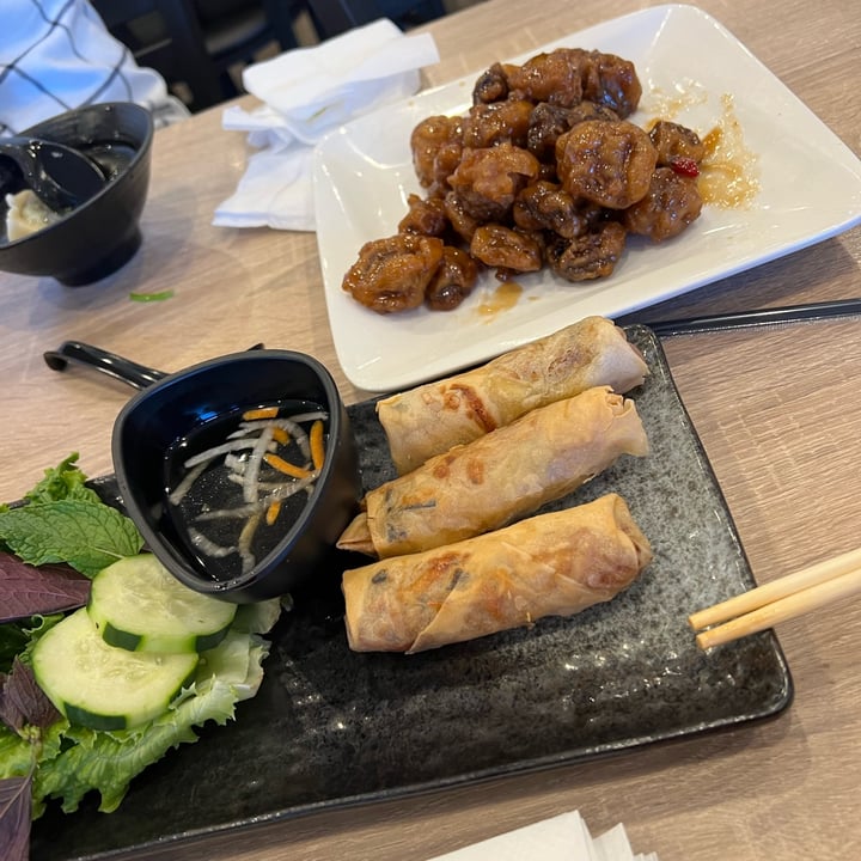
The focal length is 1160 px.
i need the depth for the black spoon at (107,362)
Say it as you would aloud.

fifty centimetres

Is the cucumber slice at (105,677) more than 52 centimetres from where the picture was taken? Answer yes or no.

no

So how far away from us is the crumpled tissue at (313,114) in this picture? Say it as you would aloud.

fifty-eight centimetres

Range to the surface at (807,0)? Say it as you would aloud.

fifty-four centimetres

